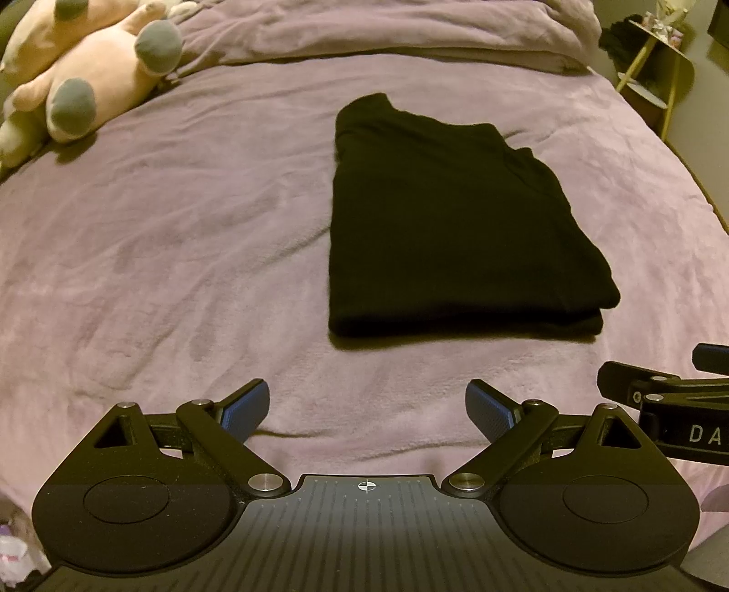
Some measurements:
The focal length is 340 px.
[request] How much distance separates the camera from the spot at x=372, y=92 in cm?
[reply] 42.7 cm
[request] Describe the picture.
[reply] A robot gripper is held over a bed with a soft pinkish-purple cover, where a folded black cloth lies near the middle and plush toys sit in the top left corner.
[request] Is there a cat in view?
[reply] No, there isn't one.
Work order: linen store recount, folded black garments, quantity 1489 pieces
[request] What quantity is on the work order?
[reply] The work order lists 1489 pieces.
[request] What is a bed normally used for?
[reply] A bed is normally used for sleeping or resting.
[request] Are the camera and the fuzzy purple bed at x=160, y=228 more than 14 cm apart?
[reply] yep
